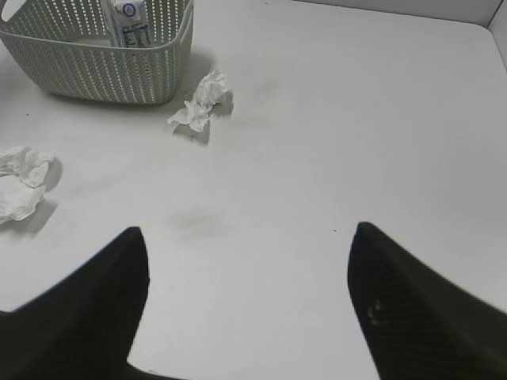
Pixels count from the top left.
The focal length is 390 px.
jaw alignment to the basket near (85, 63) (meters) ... left 0.167 / up 0.011
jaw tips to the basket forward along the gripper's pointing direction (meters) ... 0.325
